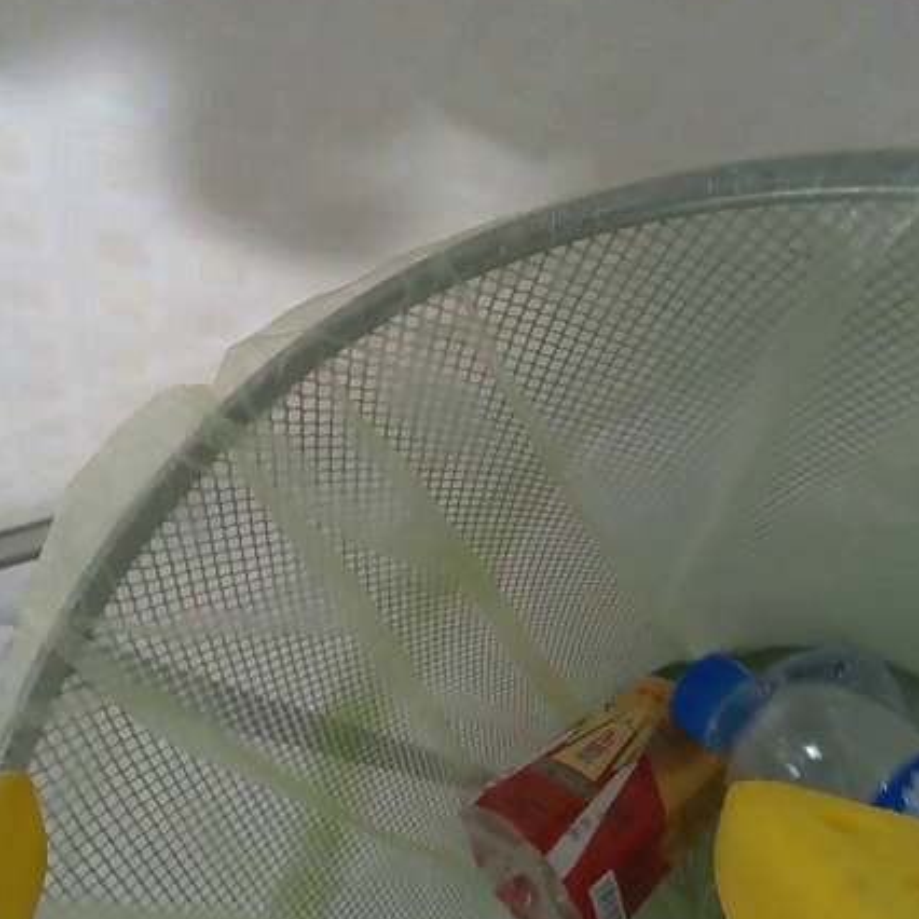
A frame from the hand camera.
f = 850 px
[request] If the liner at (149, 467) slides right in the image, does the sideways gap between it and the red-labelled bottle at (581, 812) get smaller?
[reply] Yes.
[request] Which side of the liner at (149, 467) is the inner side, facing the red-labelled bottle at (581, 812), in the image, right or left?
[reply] Right.
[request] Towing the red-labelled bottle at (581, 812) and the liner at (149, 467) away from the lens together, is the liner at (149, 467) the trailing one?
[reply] Yes.
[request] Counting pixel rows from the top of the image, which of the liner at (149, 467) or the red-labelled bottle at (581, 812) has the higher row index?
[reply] The red-labelled bottle.
